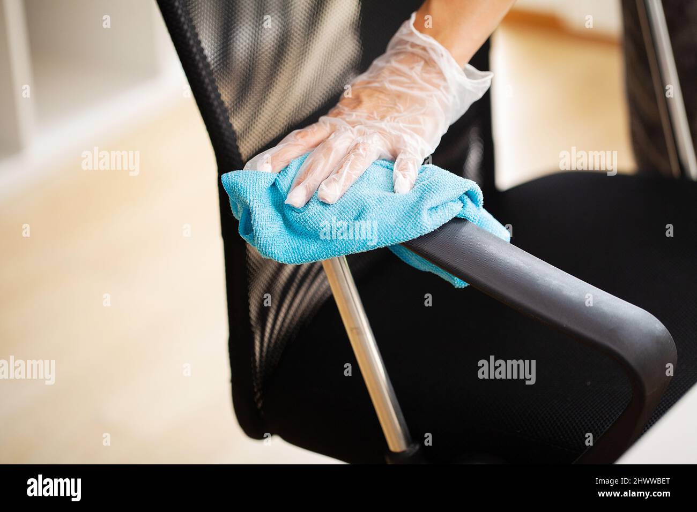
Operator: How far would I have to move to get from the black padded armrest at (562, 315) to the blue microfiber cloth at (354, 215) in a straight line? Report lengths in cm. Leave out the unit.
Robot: 19.3
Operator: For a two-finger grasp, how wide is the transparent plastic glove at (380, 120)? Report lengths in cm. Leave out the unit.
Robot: 11.1
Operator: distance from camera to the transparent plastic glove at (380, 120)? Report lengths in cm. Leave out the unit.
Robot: 102.1
